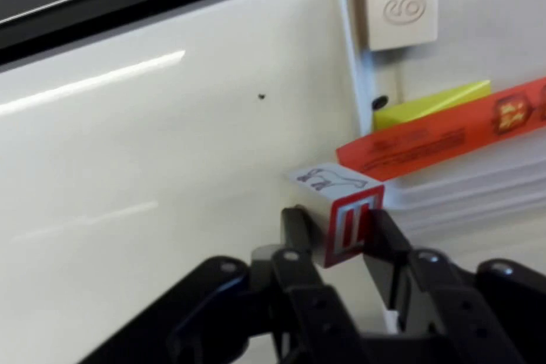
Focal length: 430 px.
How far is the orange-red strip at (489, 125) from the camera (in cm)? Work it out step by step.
Actual size ≈ 2.5 cm
Endpoints: (480, 98), (495, 142)
Apparent size = √((495 - 480)² + (142 - 98)²) = 46 px
Depth = focal length · actual size / apparent size = 430 · 2.5 / 46 = 23.4 cm
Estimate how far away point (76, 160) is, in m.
0.283
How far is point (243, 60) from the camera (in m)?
0.251
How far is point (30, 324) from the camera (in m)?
0.359
